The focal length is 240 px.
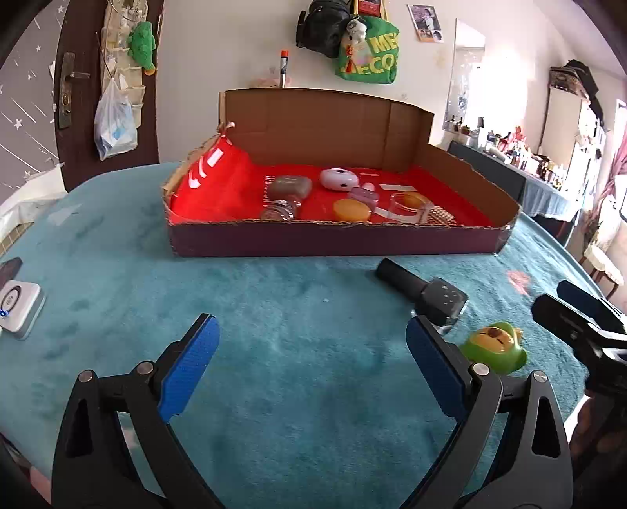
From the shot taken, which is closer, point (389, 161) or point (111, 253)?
point (111, 253)

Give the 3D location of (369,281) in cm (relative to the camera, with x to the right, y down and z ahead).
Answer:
(4.6, 2.5, 18.6)

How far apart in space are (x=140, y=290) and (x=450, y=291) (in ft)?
0.764

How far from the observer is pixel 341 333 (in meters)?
0.144

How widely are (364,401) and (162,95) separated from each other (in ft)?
4.939

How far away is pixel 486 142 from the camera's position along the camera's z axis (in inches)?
47.66

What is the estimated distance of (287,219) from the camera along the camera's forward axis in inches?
8.22

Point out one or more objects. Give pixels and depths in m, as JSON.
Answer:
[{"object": "white round gadget", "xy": [338, 179], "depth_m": 0.304}, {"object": "orange disc", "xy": [351, 209], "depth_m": 0.237}, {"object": "small green toy", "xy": [494, 347], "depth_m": 0.101}, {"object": "black bottle", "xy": [424, 294], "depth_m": 0.153}, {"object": "shallow cardboard box", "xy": [333, 242], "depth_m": 0.189}]

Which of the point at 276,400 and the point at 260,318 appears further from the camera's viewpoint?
the point at 260,318

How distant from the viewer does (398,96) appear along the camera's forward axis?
113.8 cm

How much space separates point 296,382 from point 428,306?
9.9 centimetres

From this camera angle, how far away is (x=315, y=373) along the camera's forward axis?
0.120 meters

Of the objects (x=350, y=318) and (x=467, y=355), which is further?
(x=350, y=318)

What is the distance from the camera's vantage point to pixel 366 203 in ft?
0.845

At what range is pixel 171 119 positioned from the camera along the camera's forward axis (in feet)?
3.403

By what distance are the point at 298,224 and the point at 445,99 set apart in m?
1.629

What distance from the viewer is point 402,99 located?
45.24 inches

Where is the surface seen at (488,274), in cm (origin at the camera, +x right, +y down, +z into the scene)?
(18.7, 2.6, 20.5)
